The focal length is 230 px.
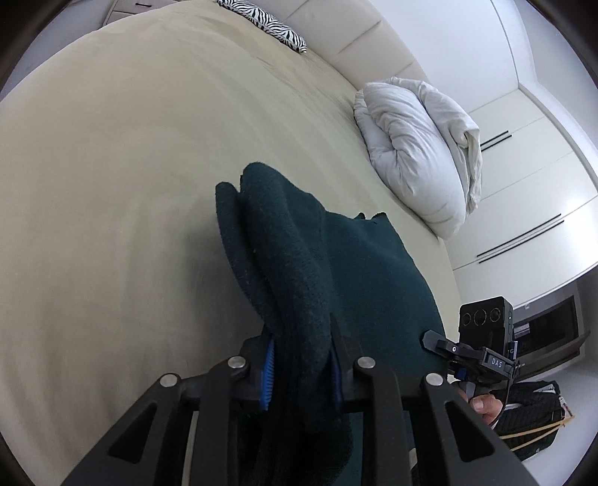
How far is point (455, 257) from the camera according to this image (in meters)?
1.709

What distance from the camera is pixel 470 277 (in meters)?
1.599

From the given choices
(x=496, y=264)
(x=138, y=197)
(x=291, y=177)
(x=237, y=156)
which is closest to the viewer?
(x=138, y=197)

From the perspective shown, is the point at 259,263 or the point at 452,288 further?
the point at 452,288

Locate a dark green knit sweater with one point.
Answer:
(336,276)

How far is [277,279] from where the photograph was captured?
0.322 feet

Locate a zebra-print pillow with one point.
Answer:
[265,18]

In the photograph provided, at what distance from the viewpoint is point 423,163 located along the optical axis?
21.99 inches

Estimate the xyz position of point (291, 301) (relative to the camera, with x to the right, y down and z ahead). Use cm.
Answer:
(-0.3, 1.7, 9.4)

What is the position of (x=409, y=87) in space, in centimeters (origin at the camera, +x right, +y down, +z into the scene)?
(44.8, -69.7, 66.0)

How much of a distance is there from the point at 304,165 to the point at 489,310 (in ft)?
1.071

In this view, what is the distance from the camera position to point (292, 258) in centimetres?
10.0

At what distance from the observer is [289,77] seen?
1.694ft

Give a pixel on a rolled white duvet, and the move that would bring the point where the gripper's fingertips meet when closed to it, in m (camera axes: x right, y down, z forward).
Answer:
(415, 149), offset (0.343, -0.359, 0.430)

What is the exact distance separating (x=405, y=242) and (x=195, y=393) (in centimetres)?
59.2

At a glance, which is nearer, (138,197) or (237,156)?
(138,197)

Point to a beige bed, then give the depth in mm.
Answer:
(111, 186), 123 mm

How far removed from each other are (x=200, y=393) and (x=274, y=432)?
1.73 inches

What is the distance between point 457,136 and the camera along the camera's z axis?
53.1 cm

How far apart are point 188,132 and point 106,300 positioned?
0.182 metres

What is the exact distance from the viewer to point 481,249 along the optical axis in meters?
1.535
